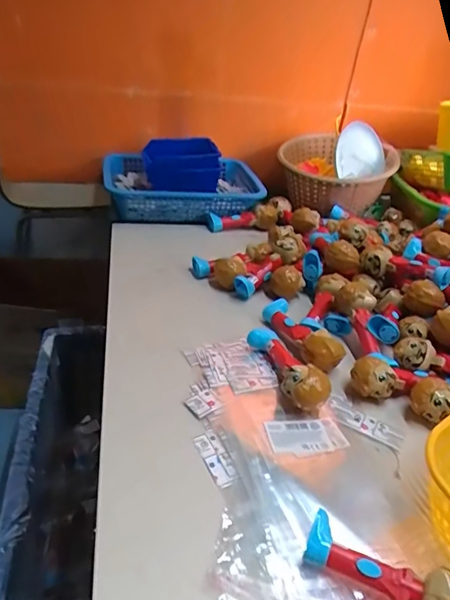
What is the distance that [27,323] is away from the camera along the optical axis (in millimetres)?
1285

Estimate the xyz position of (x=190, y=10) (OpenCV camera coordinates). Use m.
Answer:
(-0.053, -0.442, 0.715)

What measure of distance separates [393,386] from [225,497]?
0.22 meters

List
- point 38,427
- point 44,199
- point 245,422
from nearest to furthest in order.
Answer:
point 245,422, point 38,427, point 44,199

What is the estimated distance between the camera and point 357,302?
0.58 m

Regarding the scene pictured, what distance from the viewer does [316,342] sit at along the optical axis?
0.53 m

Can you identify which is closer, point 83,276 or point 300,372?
point 300,372

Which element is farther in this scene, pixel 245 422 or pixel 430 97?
pixel 430 97

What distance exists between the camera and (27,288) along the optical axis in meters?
1.22

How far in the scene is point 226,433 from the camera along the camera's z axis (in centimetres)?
44.7

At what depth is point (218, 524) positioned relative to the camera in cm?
36.6

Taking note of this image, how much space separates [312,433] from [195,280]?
0.32m

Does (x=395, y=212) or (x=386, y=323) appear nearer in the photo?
(x=386, y=323)

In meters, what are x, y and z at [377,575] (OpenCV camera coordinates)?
(0.106, 0.191, 0.324)

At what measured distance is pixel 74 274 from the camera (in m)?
1.25

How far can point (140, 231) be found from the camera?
811 mm

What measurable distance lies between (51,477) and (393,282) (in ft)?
2.33

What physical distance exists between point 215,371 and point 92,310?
86.2cm

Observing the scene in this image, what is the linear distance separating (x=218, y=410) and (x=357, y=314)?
0.22 metres

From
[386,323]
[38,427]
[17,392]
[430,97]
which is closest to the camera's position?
[386,323]

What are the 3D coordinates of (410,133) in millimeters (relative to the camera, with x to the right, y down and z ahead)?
(434, -390, 1096)

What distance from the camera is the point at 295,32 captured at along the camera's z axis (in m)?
0.96

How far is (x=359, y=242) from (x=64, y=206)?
3.878 feet
